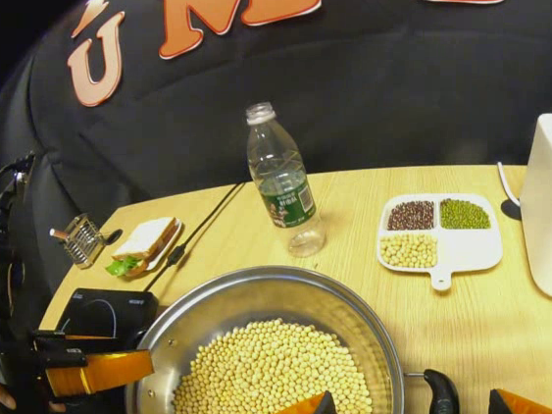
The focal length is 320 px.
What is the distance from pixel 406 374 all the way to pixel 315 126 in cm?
56.2

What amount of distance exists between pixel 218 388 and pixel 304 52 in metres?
0.62

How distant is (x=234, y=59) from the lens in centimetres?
58.7

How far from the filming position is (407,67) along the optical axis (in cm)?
50.8

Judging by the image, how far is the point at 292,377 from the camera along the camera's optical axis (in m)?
0.27

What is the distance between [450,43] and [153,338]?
67.6 cm

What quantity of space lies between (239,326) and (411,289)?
20.7cm

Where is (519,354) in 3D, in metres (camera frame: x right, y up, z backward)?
(0.217, -0.156, -0.194)

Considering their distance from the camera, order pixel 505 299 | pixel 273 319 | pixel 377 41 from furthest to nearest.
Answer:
pixel 377 41, pixel 273 319, pixel 505 299

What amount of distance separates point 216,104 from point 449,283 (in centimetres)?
62.4

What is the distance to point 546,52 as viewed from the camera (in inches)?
14.28

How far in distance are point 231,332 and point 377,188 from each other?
13.89 inches

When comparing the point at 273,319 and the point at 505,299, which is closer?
the point at 505,299

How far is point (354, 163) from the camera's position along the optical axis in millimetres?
682

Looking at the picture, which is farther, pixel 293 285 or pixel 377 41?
pixel 377 41

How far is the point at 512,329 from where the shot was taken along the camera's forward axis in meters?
0.22

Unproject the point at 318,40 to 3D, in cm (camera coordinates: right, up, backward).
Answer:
(3.7, 36.1, -52.5)

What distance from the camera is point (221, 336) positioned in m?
0.34

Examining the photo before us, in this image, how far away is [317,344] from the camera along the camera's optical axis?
0.956ft

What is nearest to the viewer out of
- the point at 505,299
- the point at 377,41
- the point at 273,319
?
the point at 505,299

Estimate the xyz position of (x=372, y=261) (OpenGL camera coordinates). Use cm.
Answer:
(12.1, -7.8, -37.6)

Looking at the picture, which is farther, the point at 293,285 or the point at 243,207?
the point at 243,207

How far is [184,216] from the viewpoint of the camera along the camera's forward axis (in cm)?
68.0
